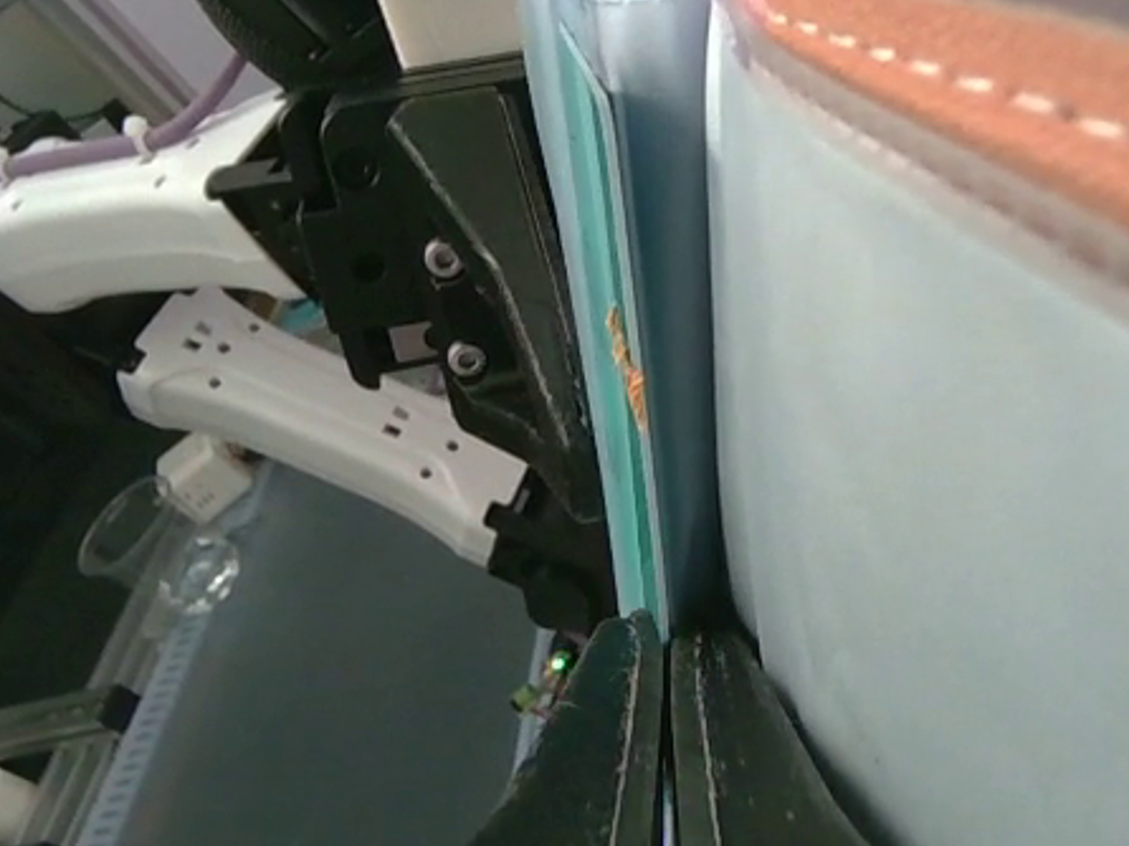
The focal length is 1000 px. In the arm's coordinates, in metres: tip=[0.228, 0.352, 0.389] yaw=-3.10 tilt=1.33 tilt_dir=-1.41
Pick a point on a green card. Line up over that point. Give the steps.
Green card: pixel (631, 353)
Where the gripper would land: below the picture
Offset right in the picture ≈ 0.006 m
Offset up in the picture ≈ 0.022 m
Picture right, in the arm's axes = (cos(yaw), sin(yaw)) = (cos(-3.10), sin(-3.10)) = (-0.999, -0.042)
Picture up, in the arm's axes = (-sin(yaw), cos(yaw)) = (0.042, -0.999)
Move = offset right · picture right + offset up · picture up = 0.006 · (-0.999, -0.042) + 0.022 · (0.042, -0.999) = (-0.005, -0.022) m
Goal = tip + move = (0.228, 0.352) + (-0.005, -0.022) = (0.223, 0.330) m
Length of the move = √((-0.005)² + (-0.022)²) = 0.023 m
Lined up to begin with (within 0.02 m)? 0.023 ≥ 0.02, so no
